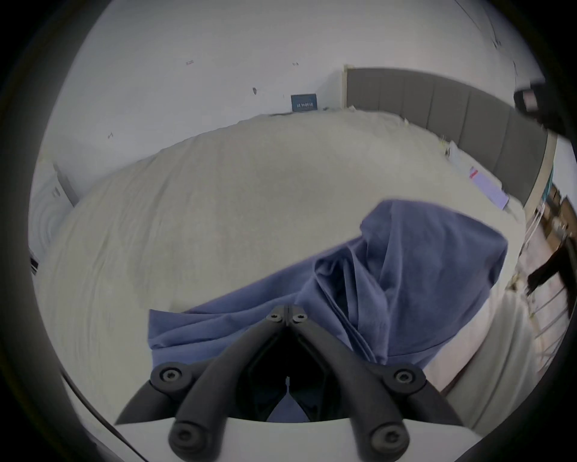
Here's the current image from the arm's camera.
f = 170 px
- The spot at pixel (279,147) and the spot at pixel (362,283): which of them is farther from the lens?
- the spot at pixel (279,147)
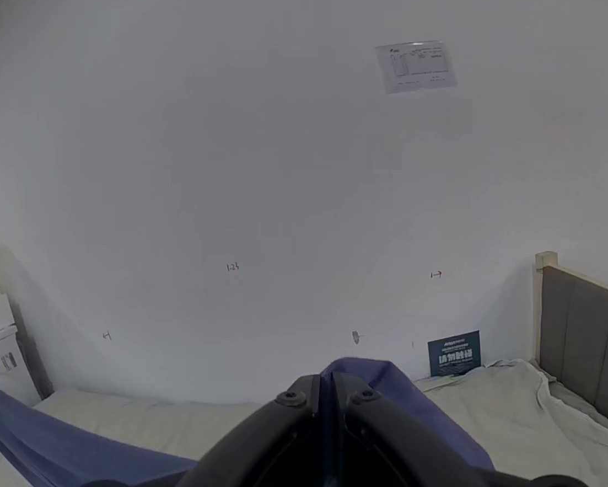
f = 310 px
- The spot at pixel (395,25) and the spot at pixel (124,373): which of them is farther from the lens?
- the spot at pixel (124,373)
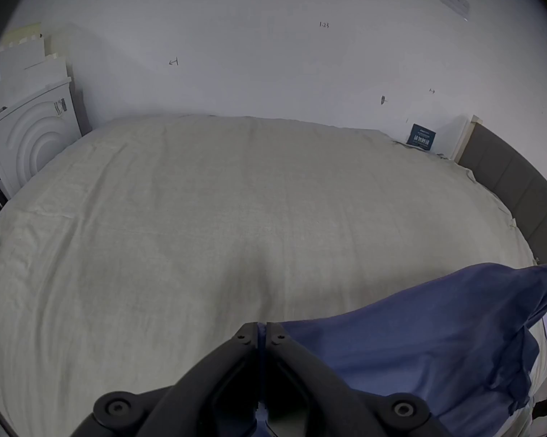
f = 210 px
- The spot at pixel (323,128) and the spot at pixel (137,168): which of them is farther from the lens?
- the spot at pixel (323,128)
